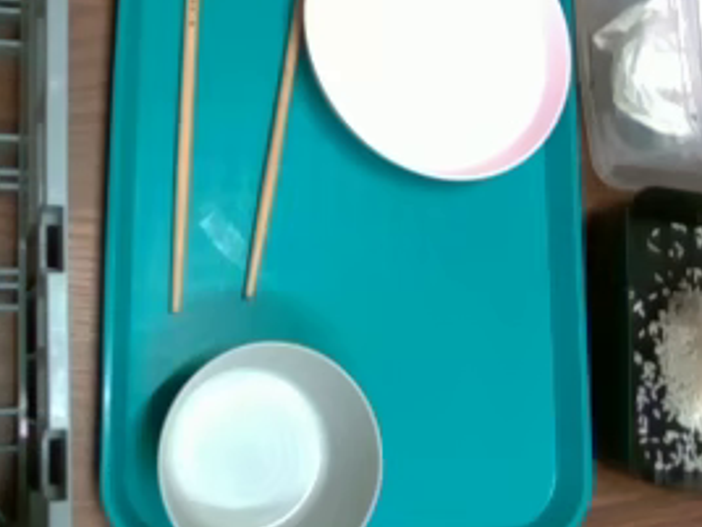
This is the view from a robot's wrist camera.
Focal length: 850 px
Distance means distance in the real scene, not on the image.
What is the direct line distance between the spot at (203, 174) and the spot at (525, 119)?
21.9 cm
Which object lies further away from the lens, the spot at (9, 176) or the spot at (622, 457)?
The spot at (622, 457)
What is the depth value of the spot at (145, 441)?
44.9 cm
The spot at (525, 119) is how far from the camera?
57.3 cm
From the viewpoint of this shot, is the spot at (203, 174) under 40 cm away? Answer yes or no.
No
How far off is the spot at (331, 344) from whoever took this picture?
50.4 cm
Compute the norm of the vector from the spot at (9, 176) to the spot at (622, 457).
40.2 cm
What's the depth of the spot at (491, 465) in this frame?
53.7 cm
